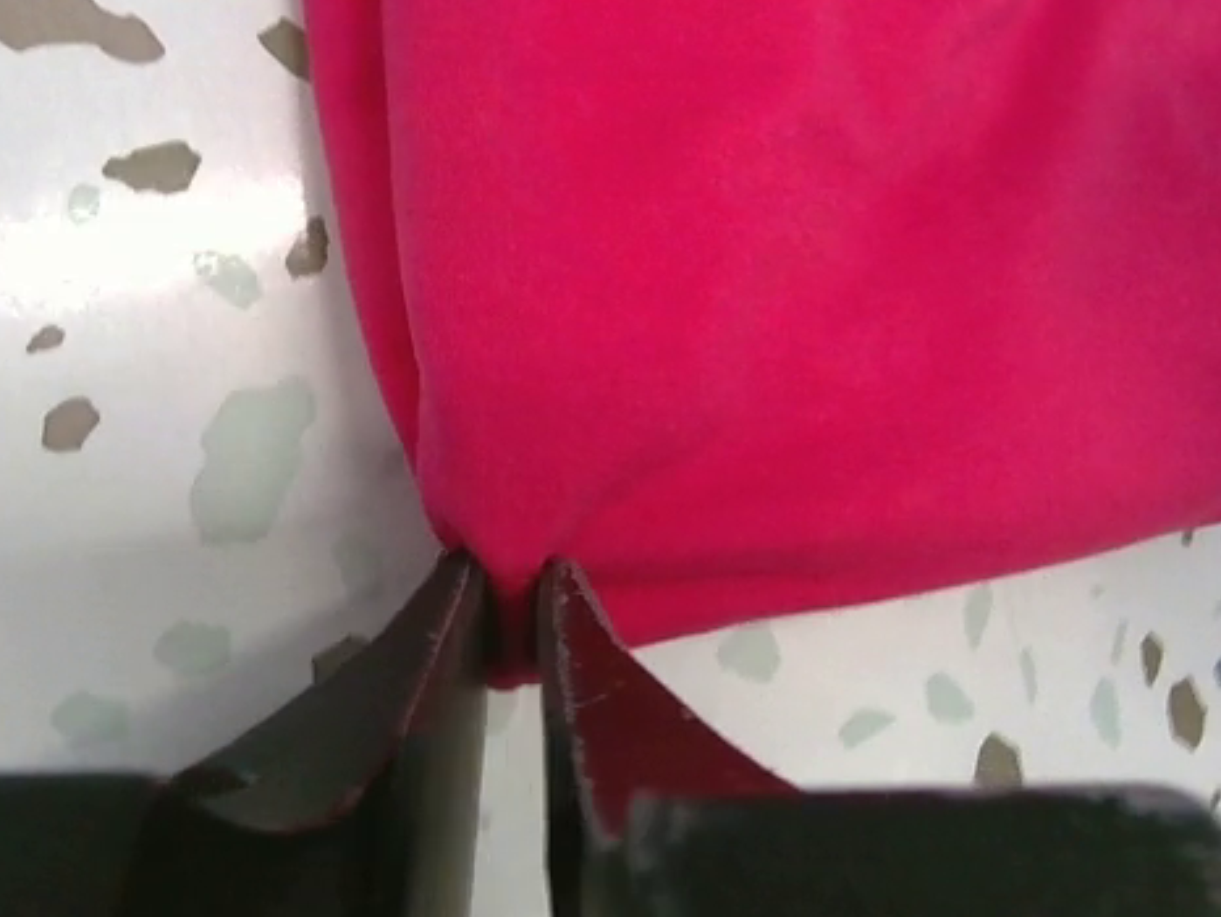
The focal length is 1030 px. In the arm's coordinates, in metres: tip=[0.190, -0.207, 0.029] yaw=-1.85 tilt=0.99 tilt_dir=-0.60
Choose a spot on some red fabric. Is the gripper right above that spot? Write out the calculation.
Red fabric: at (826, 231)
Where the gripper would land: (508, 577)
Error right in the image ~ 0.060 m
Error up in the image ~ 0.059 m
Image right, in the arm's axes = (cos(yaw), sin(yaw)) = (cos(-1.85), sin(-1.85)) = (-0.276, -0.961)
Image up, in the arm's axes = (-sin(yaw), cos(yaw)) = (0.961, -0.276)
Move = error right * image right + error up * image up = 0.060 * (-0.276, -0.961) + 0.059 * (0.961, -0.276) = (0.040, -0.074) m
Target = tip + move = (0.190, -0.207) + (0.040, -0.074) = (0.230, -0.281) m
Length of the move = sqrt(0.040**2 + (-0.074)**2) = 0.084 m
Lined up (within 0.02 m)? 0.084 >= 0.02, so no
